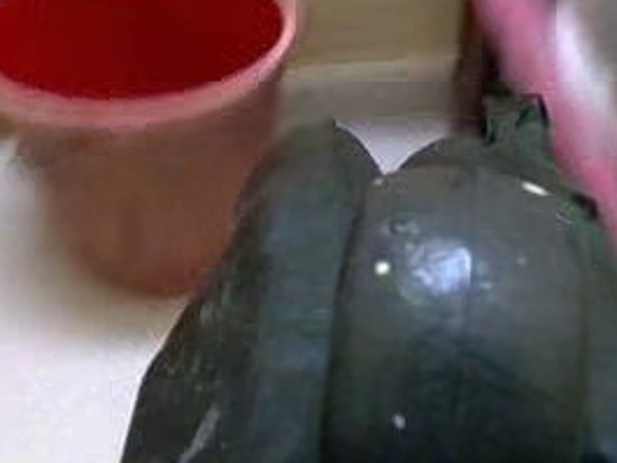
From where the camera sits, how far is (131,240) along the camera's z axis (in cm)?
92.0

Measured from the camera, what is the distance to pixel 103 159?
0.83 meters

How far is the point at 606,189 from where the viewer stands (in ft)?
2.06

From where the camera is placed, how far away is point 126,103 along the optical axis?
3.420ft

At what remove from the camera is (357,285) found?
0.201 feet

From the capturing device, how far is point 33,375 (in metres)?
0.96

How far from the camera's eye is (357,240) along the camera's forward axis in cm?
6.3

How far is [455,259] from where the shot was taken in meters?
0.06
